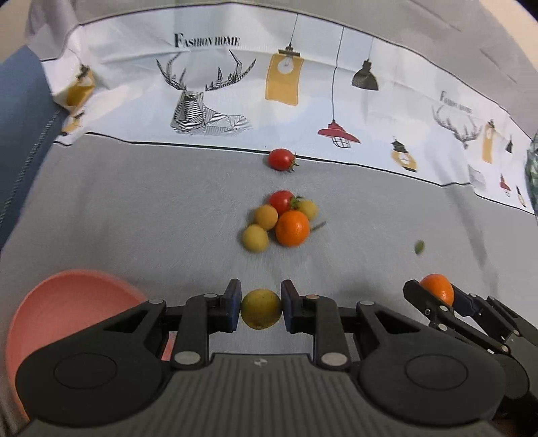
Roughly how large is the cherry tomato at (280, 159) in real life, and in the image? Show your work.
True size ≈ 3.5 cm
Endpoints: (268, 159), (295, 159)
Apparent size = 295 - 268 = 27 px
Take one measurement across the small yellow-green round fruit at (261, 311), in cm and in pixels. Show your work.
True size ≈ 2.2 cm
Endpoints: (261, 288), (261, 329)
Apparent size = 329 - 288 = 41 px
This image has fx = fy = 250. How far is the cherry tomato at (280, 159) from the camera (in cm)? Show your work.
Distance from the camera = focal length * true size / apparent size = 250 * 3.5 / 27 = 32.4 cm
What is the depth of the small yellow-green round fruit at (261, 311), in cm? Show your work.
Distance from the camera = focal length * true size / apparent size = 250 * 2.2 / 41 = 13.4 cm
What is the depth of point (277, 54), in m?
0.369
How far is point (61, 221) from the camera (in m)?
0.227
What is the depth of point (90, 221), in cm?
24.3
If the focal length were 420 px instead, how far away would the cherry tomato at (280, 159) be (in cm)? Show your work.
Distance from the camera = focal length * true size / apparent size = 420 * 3.5 / 27 = 54.4 cm
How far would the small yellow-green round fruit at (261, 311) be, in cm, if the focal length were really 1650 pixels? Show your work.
Distance from the camera = focal length * true size / apparent size = 1650 * 2.2 / 41 = 88.5 cm
